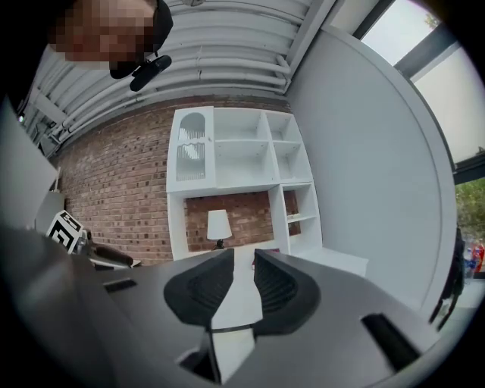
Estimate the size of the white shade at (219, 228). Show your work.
True span ≈ 17.5 cm
Edges: (219, 210), (219, 239)
Span in the image = 239 - 210 = 29 px
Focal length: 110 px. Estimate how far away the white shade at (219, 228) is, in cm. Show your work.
Depth = focal length × true span / span in the image = 110 × 17.5 / 29 = 66.4 cm
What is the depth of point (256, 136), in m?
1.025
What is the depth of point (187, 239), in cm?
86.2
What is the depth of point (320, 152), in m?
1.005
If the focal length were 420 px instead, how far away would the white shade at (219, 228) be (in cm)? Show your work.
Depth = focal length × true span / span in the image = 420 × 17.5 / 29 = 253.4 cm
